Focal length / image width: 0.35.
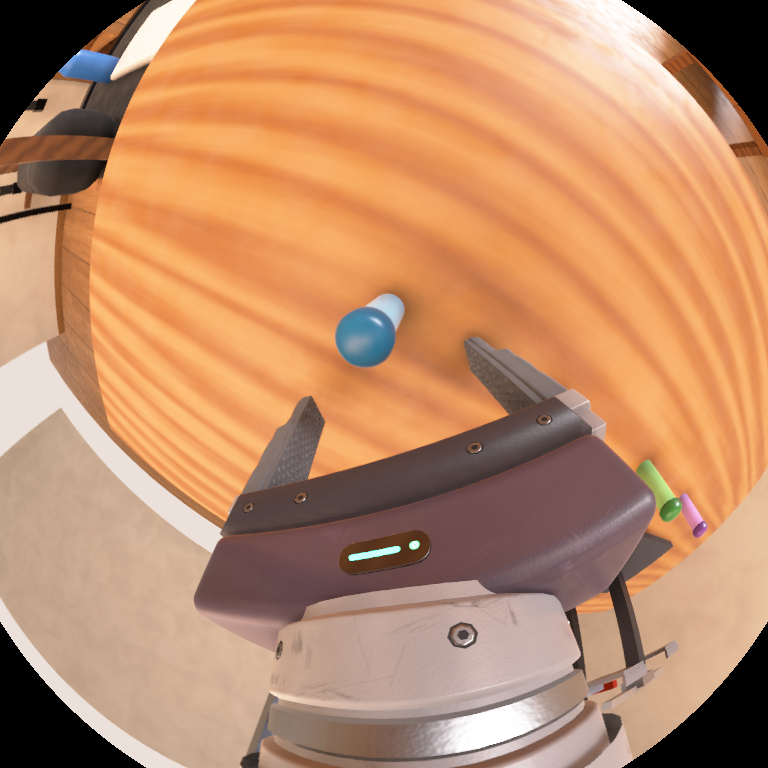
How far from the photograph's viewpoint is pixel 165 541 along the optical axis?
243.9 cm

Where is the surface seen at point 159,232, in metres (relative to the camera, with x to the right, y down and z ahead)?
(-0.216, -0.146, 0.169)

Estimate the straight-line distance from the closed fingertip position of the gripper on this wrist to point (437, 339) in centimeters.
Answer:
4.3

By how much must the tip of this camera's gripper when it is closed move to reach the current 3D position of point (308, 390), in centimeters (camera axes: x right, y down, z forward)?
(-6.6, 0.6, 3.0)

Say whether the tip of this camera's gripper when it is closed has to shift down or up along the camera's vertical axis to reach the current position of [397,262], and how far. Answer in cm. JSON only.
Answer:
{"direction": "up", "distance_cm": 7.7}

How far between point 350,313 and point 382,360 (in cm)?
2.4

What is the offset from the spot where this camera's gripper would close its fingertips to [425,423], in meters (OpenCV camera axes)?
(0.028, 0.031, 0.025)

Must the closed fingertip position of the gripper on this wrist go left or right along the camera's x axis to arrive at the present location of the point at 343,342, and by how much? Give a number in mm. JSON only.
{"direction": "left", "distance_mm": 22}

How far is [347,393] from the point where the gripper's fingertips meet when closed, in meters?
0.042

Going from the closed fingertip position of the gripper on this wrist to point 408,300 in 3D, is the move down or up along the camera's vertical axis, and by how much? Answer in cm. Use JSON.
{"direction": "up", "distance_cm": 5.4}

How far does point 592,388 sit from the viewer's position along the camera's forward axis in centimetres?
17.3

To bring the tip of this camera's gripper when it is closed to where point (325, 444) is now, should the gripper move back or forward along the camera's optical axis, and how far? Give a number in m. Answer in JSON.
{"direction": "forward", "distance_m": 0.053}

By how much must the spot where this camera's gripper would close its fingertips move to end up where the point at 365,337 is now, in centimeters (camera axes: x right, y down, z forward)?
(-1.2, -1.8, -7.7)

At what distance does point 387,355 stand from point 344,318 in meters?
0.024

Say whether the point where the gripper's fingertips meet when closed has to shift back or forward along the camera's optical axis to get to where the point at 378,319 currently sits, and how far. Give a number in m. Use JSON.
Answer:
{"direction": "back", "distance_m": 0.078}

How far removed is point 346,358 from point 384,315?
0.025 meters

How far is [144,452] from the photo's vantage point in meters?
0.339

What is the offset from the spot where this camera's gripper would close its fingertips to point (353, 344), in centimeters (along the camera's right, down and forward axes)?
(-1.7, -1.6, -7.5)

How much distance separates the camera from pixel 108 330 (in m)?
0.235

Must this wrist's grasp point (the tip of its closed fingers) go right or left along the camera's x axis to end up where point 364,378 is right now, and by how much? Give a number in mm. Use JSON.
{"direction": "left", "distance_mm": 19}
